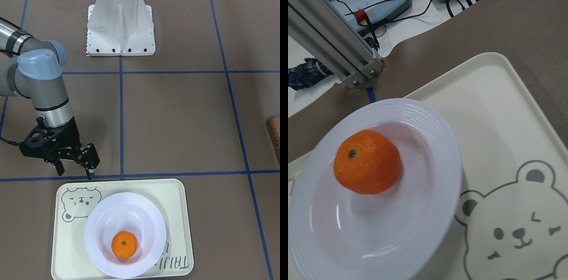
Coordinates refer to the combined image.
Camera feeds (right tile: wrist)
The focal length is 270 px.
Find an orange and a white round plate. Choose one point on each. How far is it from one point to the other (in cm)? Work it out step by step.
Orange: at (366, 161), depth ~ 26.4 cm
White round plate: at (380, 234), depth ~ 28.8 cm
Offset in the image plane ~ 8.0 cm
Depth offset = 28.8 - 26.4 = 2.4 cm
Total distance = sqrt(offset in the image plane**2 + depth offset**2) = sqrt(8.0**2 + 2.4**2) = 8.4 cm
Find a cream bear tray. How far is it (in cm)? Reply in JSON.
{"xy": [496, 117], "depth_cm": 30.5}
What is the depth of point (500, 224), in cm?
25.2
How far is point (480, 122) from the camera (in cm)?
30.9
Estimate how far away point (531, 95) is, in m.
0.302
